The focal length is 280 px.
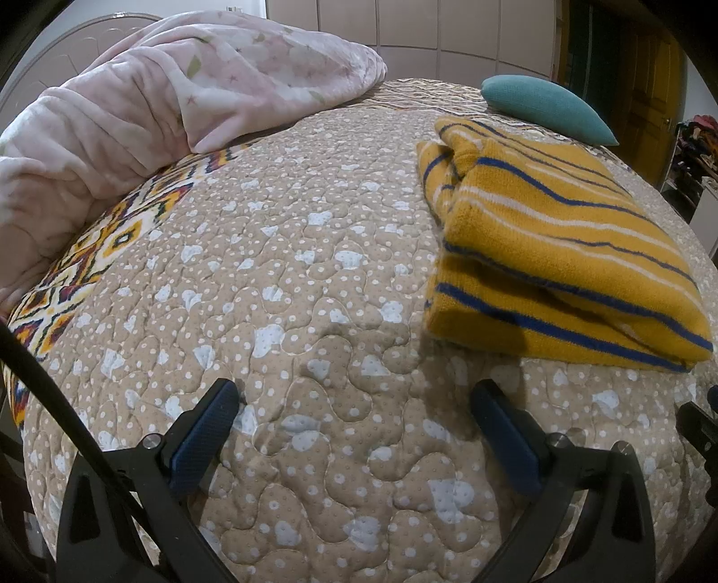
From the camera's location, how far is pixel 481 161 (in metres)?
0.122

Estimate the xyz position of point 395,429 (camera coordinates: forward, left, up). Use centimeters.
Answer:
(9.5, -1.5, -4.8)

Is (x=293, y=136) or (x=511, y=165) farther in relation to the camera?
(x=293, y=136)

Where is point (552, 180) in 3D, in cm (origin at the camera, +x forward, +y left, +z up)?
(12.3, -11.8, 7.2)

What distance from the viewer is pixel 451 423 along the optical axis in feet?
0.314

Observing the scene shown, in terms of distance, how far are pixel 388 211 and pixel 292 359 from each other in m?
0.126

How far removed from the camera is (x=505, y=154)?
12.1cm

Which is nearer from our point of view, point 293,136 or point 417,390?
point 417,390

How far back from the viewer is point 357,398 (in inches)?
4.12

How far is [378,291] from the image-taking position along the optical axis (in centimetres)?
14.2

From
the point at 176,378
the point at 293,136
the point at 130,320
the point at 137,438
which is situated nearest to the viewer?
the point at 137,438

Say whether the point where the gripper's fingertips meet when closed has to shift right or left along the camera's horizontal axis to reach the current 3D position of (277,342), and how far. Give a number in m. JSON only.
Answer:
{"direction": "left", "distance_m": 0.036}

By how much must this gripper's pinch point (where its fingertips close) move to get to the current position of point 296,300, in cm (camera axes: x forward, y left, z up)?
(0.9, 3.0, 3.5)

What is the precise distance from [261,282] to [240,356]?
0.047 metres

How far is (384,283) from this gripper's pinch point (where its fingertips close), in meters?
0.049

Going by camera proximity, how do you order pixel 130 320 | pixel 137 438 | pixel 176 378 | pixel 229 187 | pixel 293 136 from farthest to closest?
pixel 293 136 > pixel 229 187 > pixel 130 320 > pixel 176 378 > pixel 137 438

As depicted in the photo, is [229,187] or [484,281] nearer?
[484,281]

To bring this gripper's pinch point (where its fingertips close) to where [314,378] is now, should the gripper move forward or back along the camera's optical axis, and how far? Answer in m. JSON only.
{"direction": "back", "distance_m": 0.020}

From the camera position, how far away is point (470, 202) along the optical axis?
89 millimetres

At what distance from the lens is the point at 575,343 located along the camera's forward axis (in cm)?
9.7

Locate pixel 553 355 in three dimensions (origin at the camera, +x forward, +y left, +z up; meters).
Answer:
(0.102, -0.092, -0.025)

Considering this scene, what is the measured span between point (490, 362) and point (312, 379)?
0.079m

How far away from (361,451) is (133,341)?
0.436 ft

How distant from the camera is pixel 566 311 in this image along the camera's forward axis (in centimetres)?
10.1

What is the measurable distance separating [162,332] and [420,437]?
0.137 metres

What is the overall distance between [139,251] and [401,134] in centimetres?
34.2

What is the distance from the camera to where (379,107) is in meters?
0.502
